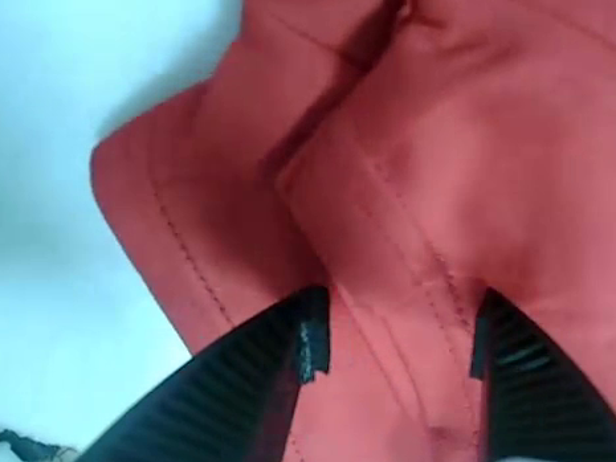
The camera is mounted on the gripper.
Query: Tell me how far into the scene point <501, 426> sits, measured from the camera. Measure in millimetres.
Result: 89 millimetres
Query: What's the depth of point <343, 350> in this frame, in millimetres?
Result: 145 millimetres
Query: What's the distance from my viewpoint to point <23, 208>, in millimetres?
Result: 132 millimetres
